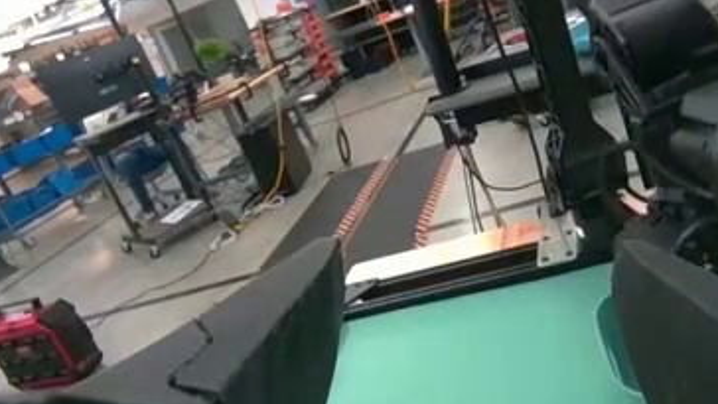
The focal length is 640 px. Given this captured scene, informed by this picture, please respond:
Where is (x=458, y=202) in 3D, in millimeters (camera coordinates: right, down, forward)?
(538, -1, 3392)

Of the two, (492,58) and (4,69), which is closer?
(492,58)

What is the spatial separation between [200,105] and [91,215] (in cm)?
162.9

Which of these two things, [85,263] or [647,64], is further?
[85,263]

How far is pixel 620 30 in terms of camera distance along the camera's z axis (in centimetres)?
40.2

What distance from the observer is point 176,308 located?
3618 millimetres

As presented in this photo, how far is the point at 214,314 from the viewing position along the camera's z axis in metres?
0.079

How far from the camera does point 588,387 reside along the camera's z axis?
578 millimetres

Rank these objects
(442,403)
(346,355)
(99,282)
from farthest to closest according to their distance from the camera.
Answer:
(99,282) > (346,355) > (442,403)

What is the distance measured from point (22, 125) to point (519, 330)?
546.7cm

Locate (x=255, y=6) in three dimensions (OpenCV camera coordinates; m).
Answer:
(-0.888, -1.698, 5.546)

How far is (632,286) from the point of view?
95 millimetres

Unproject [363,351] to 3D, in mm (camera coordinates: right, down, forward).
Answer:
(9, 183, 802)

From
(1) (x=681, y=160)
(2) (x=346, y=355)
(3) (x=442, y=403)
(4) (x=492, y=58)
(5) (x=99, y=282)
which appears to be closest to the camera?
(1) (x=681, y=160)

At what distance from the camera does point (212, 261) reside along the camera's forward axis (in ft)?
13.359

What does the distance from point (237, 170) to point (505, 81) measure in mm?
3968

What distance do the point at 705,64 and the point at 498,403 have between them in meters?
0.369

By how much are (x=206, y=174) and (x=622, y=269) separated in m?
5.171

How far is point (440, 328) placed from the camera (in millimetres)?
773

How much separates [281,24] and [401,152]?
1.762 m

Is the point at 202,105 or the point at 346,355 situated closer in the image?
the point at 346,355

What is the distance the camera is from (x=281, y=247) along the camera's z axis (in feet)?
12.517

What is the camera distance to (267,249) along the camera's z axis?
3.870 metres
